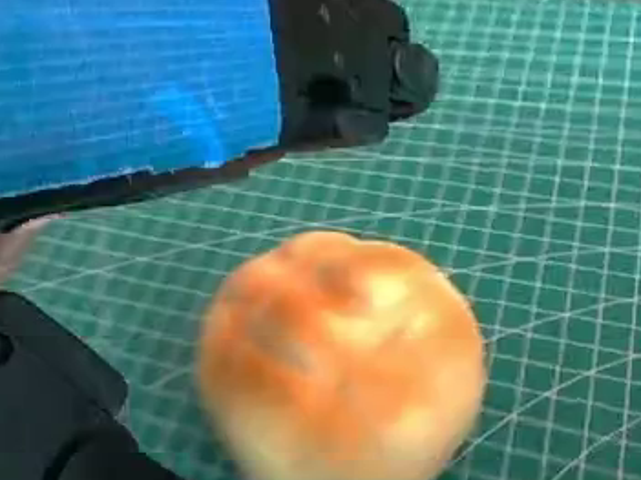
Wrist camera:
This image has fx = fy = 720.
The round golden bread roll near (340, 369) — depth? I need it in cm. The round golden bread roll near (340, 369) sits about 16.4 cm away.
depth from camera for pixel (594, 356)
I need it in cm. 21.3 cm.
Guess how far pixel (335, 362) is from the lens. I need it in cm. It's 16.5 cm away.
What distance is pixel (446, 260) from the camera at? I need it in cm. About 24.1 cm from the camera.
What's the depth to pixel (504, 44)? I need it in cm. Close to 31.5 cm.
